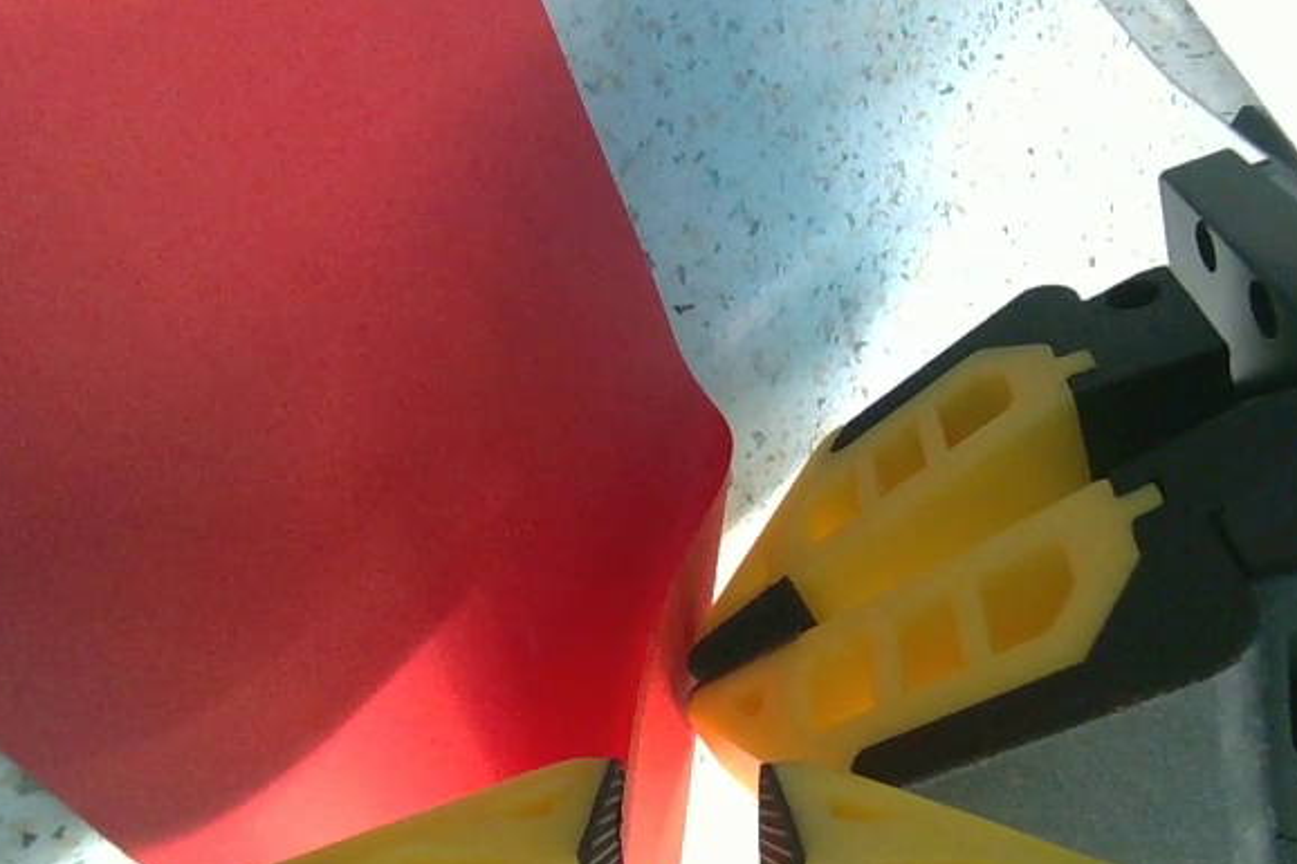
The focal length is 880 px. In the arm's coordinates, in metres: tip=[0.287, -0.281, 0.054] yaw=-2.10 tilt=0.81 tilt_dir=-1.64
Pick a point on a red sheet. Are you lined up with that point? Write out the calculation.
Red sheet: pixel (346, 443)
Spot straight below the gripper: (487, 689)
Offset right in the picture ≈ -0.018 m
Offset up in the picture ≈ 0.036 m
Picture right, in the arm's axes = (cos(yaw), sin(yaw)) = (cos(-2.10), sin(-2.10)) = (-0.505, -0.863)
Picture up, in the arm's axes = (-sin(yaw), cos(yaw)) = (0.863, -0.505)
Move = offset right × picture right + offset up × picture up = -0.018 × (-0.505, -0.863) + 0.036 × (0.863, -0.505) = (0.040, -0.003) m
Goal = tip + move = (0.287, -0.281) + (0.040, -0.003) = (0.327, -0.284) m
Length of the move = √(0.040² + (-0.003)²) = 0.040 m
Lined up (within 0.02 m)? 0.040 ≥ 0.02, so no
